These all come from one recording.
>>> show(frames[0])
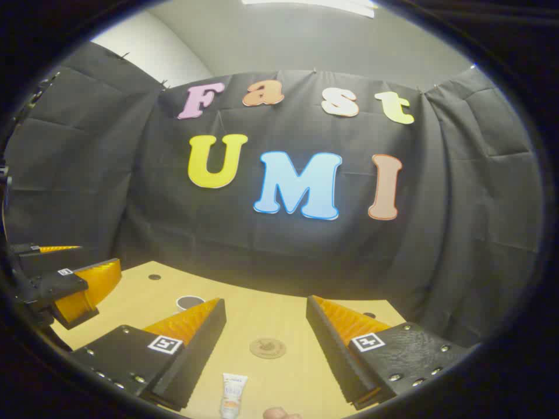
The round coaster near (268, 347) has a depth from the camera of 362 mm.
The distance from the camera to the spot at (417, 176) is 727 mm.
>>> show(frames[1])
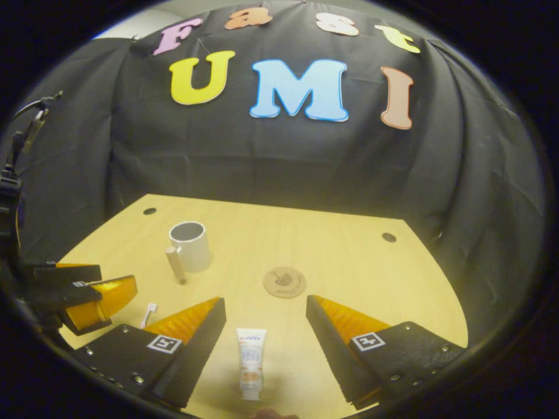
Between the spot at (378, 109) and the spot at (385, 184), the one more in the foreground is the spot at (378, 109).
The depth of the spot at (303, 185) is 740 mm.
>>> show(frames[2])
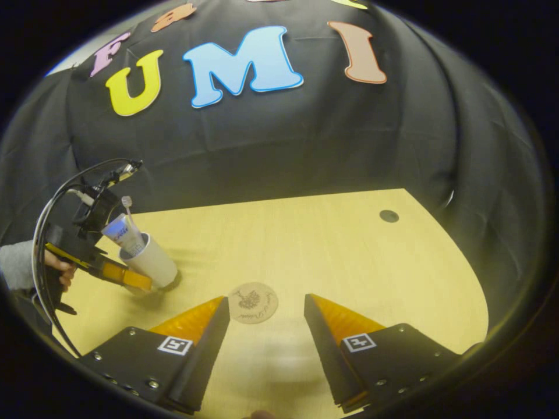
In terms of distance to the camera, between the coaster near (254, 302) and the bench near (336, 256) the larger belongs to the bench.
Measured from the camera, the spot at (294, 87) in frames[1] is 568 mm away.
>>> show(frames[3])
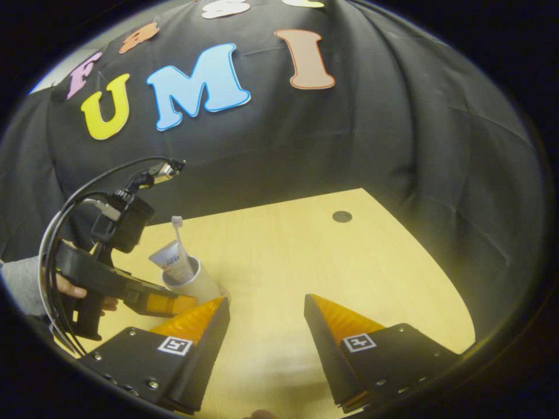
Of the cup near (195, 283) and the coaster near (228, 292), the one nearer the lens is the cup.
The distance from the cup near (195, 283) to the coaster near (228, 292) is 102 mm.
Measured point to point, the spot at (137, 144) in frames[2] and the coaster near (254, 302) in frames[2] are 761 mm apart.
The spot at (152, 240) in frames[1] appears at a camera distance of 446 mm.
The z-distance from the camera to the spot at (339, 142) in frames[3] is 594 mm.
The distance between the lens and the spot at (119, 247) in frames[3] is 164 mm.
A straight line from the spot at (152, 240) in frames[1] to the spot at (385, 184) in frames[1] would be 868 mm long.
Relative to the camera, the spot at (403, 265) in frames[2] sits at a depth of 307 mm.
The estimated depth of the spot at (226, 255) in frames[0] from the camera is 838 mm.
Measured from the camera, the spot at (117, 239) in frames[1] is 406 mm away.
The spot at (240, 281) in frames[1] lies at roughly 373 mm from the camera.
